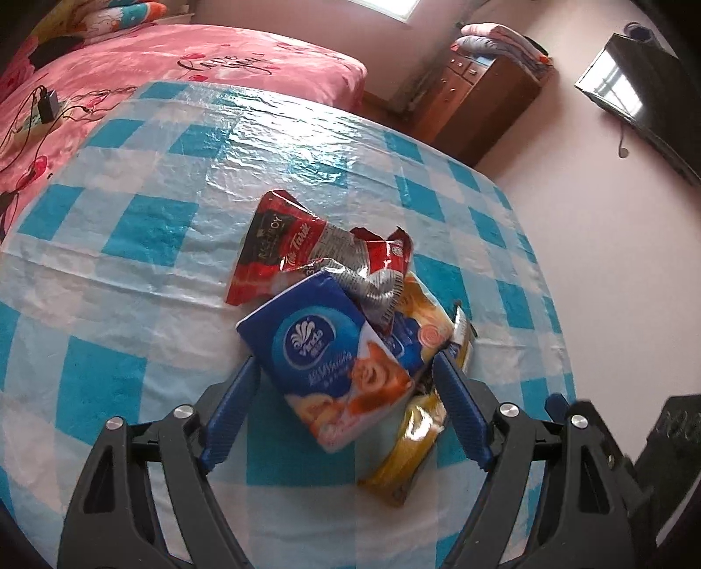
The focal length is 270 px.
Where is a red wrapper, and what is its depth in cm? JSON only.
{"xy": [288, 244], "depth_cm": 14.7}
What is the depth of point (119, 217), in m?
0.132
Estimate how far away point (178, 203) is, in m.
0.157
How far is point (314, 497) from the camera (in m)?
0.105
